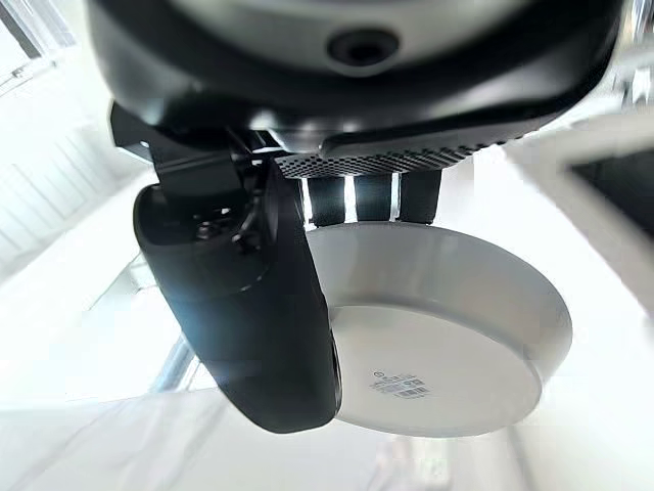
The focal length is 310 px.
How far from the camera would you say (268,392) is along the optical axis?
78 mm

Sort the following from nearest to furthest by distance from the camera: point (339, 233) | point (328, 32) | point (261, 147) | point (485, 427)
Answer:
point (328, 32) < point (261, 147) < point (339, 233) < point (485, 427)

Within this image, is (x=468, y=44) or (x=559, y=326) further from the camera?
(x=559, y=326)

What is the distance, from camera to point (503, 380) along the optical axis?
0.485 feet

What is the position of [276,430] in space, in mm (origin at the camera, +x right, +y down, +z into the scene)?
(-14, 49, 87)

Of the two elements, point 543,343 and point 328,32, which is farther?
point 543,343

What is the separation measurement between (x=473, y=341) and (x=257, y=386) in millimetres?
98

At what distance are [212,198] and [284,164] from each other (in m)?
0.04

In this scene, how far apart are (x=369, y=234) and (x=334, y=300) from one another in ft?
0.11

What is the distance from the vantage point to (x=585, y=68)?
43 millimetres

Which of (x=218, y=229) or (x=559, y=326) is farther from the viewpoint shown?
(x=559, y=326)

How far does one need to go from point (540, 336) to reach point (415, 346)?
2.28 inches

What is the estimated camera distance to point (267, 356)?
0.230 feet

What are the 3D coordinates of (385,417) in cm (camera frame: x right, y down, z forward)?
(3.8, 10.5, 20.0)

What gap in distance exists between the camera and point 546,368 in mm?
145

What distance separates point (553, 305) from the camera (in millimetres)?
149

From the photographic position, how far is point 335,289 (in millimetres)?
135

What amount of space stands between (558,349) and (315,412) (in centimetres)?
13.3

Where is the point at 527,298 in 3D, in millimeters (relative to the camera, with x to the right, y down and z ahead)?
(94, 20, 144)

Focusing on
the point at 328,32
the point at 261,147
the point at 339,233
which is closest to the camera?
the point at 328,32

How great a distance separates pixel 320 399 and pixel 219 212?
5.4cm

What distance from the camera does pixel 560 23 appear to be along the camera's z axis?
0.112 ft

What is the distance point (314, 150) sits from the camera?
0.06 metres
